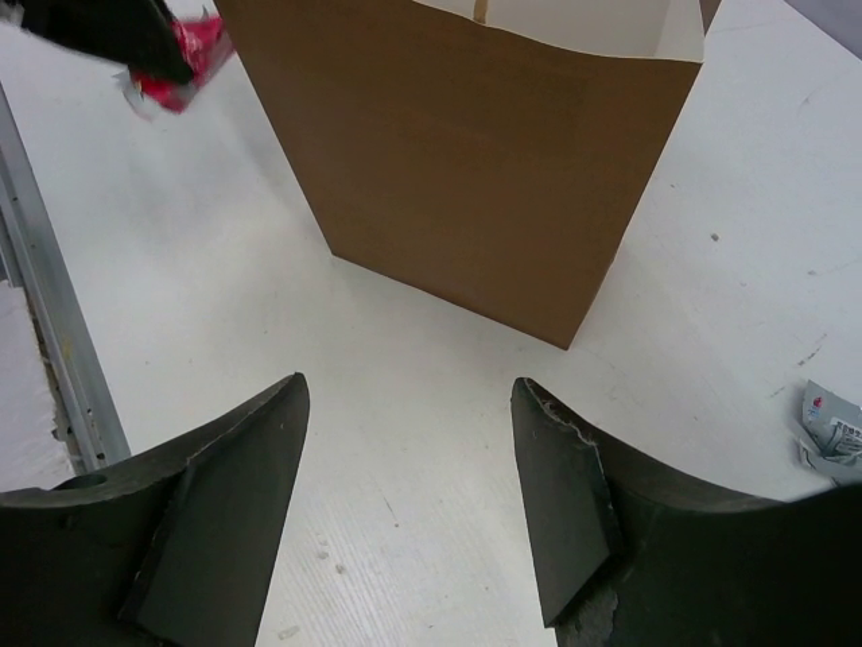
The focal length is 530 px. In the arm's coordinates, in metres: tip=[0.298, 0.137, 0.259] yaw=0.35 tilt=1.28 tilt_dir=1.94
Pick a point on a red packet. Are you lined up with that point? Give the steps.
Red packet: pixel (202, 37)
Where the gripper would land, going straight down: (449, 487)
Error right in the picture ≈ -0.141 m
Error up in the picture ≈ 0.245 m
Picture right, in the arm's axes = (cos(yaw), sin(yaw)) = (cos(0.35), sin(0.35)) = (0.939, 0.343)
Picture up, in the arm's axes = (-sin(yaw), cos(yaw)) = (-0.343, 0.939)
Move = error right · picture right + error up · picture up = -0.141 · (0.939, 0.343) + 0.245 · (-0.343, 0.939) = (-0.216, 0.182) m
Target = tip + move = (0.298, 0.137) + (-0.216, 0.182) = (0.082, 0.319) m
Length of the move = √((-0.216)² + 0.182²) = 0.282 m
Lined up (within 0.02 m)? 0.282 ≥ 0.02, so no
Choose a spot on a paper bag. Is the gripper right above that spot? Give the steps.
Paper bag: pixel (472, 144)
Where the gripper would land, going straight down: (449, 487)
Error right in the picture ≈ 0.020 m
Error up in the picture ≈ 0.117 m
Picture right, in the arm's axes = (cos(yaw), sin(yaw)) = (cos(0.35), sin(0.35)) = (0.939, 0.343)
Picture up, in the arm's axes = (-sin(yaw), cos(yaw)) = (-0.343, 0.939)
Move = error right · picture right + error up · picture up = 0.020 · (0.939, 0.343) + 0.117 · (-0.343, 0.939) = (-0.021, 0.117) m
Target = tip + move = (0.298, 0.137) + (-0.021, 0.117) = (0.277, 0.254) m
Length of the move = √((-0.021)² + 0.117²) = 0.119 m
Lined up (within 0.02 m)? 0.119 ≥ 0.02, so no
